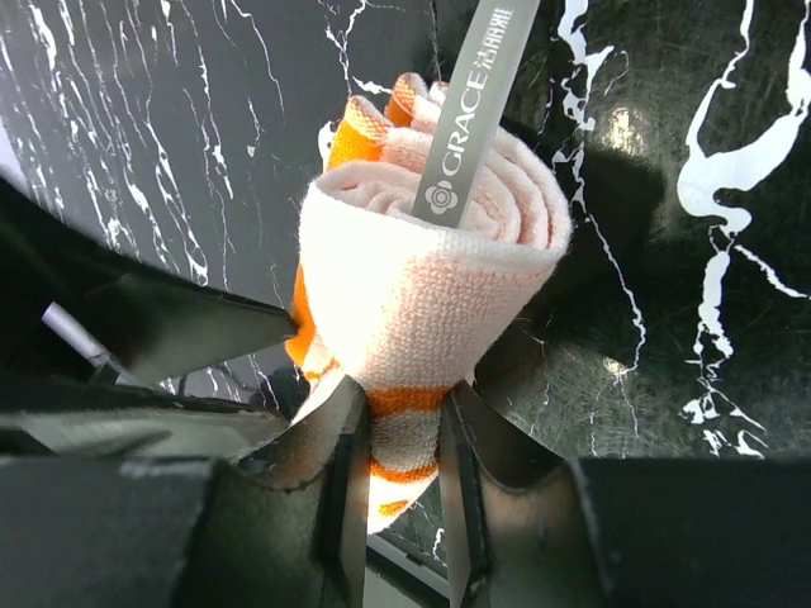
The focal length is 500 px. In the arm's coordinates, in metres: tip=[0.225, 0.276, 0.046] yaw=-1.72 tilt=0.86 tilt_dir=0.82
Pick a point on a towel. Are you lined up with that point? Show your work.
Towel: at (403, 300)
Going straight down, the gripper lands at: (474, 334)
Error right in the picture ≈ 0.023 m (measured in the arm's xy plane; from this camera angle, the point appears left of the landing spot)
Error up in the picture ≈ 0.039 m
Picture right, in the arm's axes = (cos(yaw), sin(yaw)) = (cos(-1.72), sin(-1.72)) = (-0.149, -0.989)
Picture up, in the arm's axes = (-sin(yaw), cos(yaw)) = (0.989, -0.149)
Move = error right × picture right + error up × picture up = 0.023 × (-0.149, -0.989) + 0.039 × (0.989, -0.149) = (0.035, -0.029) m
New position = tip + move = (0.225, 0.276) + (0.035, -0.029) = (0.260, 0.247) m
Distance to move = √(0.035² + (-0.029)²) = 0.045 m
Lined up (within 0.02 m)? 0.045 ≥ 0.02, so no
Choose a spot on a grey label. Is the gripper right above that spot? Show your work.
Grey label: at (497, 37)
Going straight down, the gripper lands at: (474, 334)
Error right in the picture ≈ 0.012 m
Error up in the picture ≈ 0.091 m
Picture right, in the arm's axes = (cos(yaw), sin(yaw)) = (cos(-1.72), sin(-1.72)) = (-0.149, -0.989)
Picture up, in the arm's axes = (-sin(yaw), cos(yaw)) = (0.989, -0.149)
Move = error right × picture right + error up × picture up = 0.012 × (-0.149, -0.989) + 0.091 × (0.989, -0.149) = (0.088, -0.025) m
New position = tip + move = (0.225, 0.276) + (0.088, -0.025) = (0.313, 0.251) m
Distance to move = √(0.088² + (-0.025)²) = 0.091 m
Lined up (within 0.02 m)? 0.091 ≥ 0.02, so no
